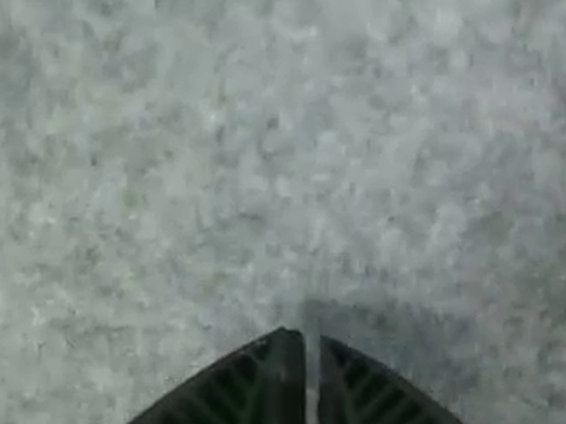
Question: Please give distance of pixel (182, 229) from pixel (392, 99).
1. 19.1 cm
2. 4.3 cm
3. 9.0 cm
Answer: 2

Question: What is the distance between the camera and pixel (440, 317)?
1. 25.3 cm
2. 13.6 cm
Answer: 2

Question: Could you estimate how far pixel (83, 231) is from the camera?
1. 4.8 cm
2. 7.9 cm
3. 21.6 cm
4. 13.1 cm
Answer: 4

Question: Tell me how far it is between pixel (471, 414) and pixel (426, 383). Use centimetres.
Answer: 1.0 cm.

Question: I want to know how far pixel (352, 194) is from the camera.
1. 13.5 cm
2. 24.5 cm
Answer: 1

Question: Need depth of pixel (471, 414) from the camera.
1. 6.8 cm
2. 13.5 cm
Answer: 2

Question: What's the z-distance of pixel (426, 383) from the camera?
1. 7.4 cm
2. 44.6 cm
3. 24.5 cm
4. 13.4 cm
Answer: 4

